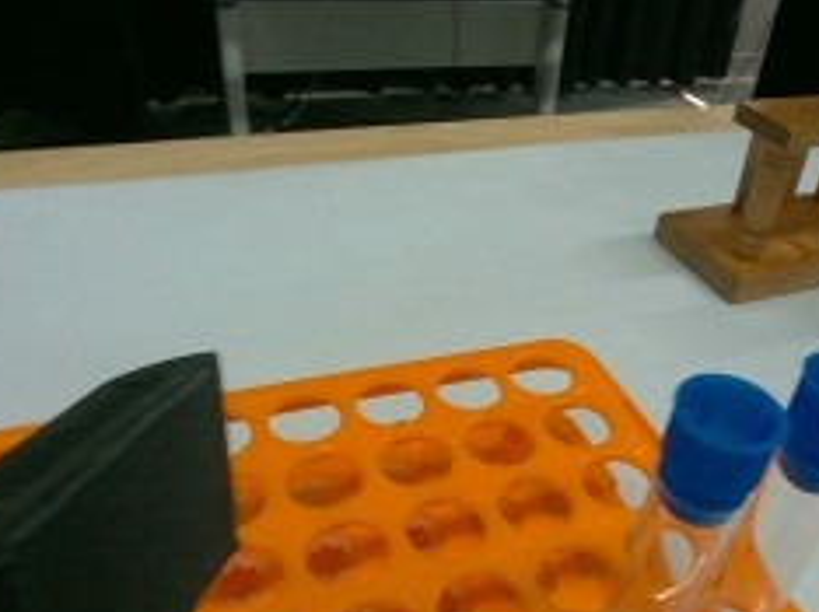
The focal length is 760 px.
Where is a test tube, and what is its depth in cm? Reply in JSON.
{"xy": [726, 431], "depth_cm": 11.0}
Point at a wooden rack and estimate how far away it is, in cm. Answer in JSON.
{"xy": [750, 246], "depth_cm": 35.7}
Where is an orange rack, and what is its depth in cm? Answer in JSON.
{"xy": [442, 480], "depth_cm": 18.4}
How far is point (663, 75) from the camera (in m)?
2.640
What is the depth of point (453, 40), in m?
1.796
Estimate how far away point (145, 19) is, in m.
1.904
